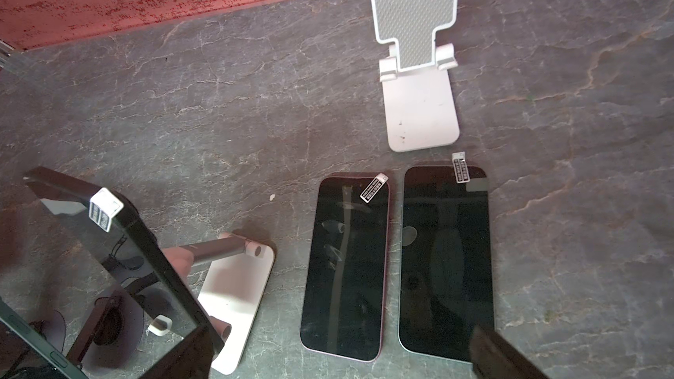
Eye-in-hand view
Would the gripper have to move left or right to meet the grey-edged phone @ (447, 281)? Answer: right
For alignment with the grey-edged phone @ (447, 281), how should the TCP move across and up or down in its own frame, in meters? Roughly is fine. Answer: 0.09 metres right, 0.07 metres down
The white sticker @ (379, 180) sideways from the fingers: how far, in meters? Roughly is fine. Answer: 0.04 metres right
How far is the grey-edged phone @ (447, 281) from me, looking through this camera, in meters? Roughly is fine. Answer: 0.22 metres
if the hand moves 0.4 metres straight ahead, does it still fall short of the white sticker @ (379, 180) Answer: no
